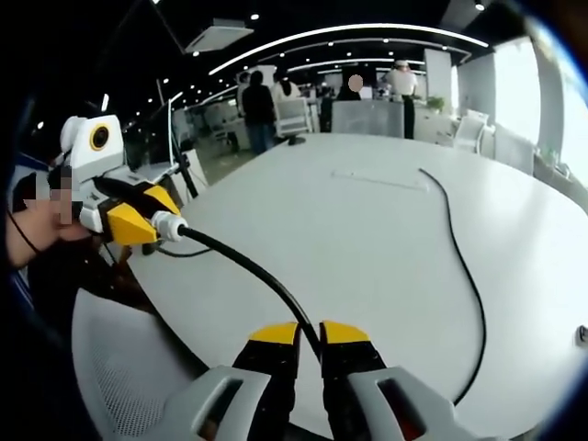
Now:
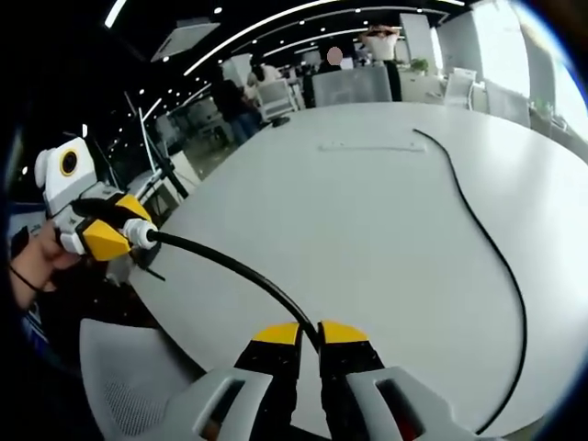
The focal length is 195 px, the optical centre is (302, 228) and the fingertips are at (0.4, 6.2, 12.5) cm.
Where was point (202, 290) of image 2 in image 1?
[208, 286]
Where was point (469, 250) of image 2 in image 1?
[450, 282]
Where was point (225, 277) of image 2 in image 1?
[232, 276]
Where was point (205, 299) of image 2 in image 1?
[210, 294]
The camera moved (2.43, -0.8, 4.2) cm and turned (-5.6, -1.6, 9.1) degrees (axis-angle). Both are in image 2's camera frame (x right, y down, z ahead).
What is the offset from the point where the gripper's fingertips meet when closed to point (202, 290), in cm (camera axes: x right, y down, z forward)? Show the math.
Match in image 1: (208, 286)
Lens distortion: too large to triangulate
Estimated depth ≈ 30.2 cm
Right of the camera ≈ -17.9 cm
Down from the camera ≈ 11.1 cm
From the fingertips = (right, down, depth) − fingertips = (-17.9, 11.1, 30.2) − (0.4, 6.2, 12.5) = (-18.3, 4.9, 17.7) cm
Would closing now pinch that exact spot? no
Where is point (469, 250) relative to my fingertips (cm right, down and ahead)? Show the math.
Match in image 1: (450, 282)
Lens distortion: too large to triangulate
Estimated depth ≈ 20.4 cm
Right of the camera ≈ 24.0 cm
Down from the camera ≈ 3.2 cm
From the fingertips = (right, down, depth) − fingertips = (24.0, 3.2, 20.4) − (0.4, 6.2, 12.5) = (23.6, -3.0, 7.9) cm
Would closing now pinch that exact spot? no
